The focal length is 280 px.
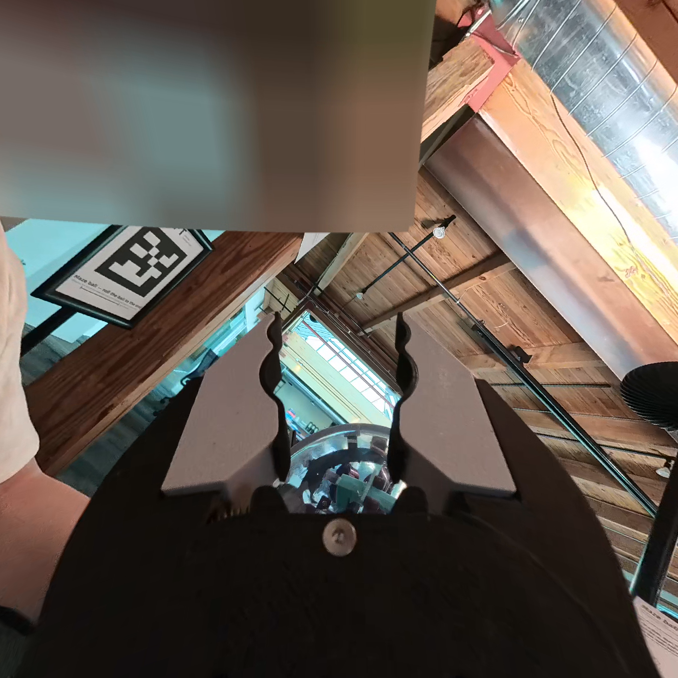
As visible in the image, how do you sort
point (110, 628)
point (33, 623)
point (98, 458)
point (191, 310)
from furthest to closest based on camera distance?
point (98, 458) → point (191, 310) → point (33, 623) → point (110, 628)

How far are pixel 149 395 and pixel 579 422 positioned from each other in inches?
225.71

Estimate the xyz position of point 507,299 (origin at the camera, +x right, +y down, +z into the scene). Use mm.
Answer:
(1860, -433, 3131)

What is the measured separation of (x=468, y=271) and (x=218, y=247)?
9.869ft

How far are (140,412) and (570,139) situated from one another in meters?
4.198

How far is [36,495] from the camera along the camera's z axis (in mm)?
289

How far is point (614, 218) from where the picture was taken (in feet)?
5.066

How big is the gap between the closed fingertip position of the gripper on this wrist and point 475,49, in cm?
194.9

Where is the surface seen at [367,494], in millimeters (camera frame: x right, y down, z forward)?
(20, 109, 200)

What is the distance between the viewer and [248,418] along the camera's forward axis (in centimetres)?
7.6

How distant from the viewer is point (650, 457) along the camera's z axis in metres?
3.413

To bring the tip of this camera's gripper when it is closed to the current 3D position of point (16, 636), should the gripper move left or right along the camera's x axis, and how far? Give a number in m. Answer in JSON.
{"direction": "left", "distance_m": 0.300}

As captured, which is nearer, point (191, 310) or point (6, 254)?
point (6, 254)

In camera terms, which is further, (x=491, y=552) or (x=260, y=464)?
(x=260, y=464)

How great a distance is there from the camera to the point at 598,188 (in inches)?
59.09

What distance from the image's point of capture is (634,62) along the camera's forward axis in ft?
3.362

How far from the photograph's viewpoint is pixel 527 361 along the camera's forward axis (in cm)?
324.7

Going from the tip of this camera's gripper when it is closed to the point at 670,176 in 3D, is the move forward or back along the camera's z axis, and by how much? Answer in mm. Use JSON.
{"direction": "forward", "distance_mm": 984}

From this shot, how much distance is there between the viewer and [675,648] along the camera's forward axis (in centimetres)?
49.0

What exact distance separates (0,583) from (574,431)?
4.398 meters

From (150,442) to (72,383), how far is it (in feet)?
2.983

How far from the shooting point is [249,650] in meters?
0.038

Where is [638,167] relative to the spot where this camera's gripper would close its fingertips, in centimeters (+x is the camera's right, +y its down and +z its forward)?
(123.3, -69.1, 101.8)

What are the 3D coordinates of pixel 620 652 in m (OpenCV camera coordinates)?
(0.041, 0.045, 0.041)

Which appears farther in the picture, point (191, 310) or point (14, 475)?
point (191, 310)

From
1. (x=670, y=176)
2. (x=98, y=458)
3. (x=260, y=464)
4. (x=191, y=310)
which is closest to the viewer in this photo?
(x=260, y=464)

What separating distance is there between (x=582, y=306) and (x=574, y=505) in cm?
249.0
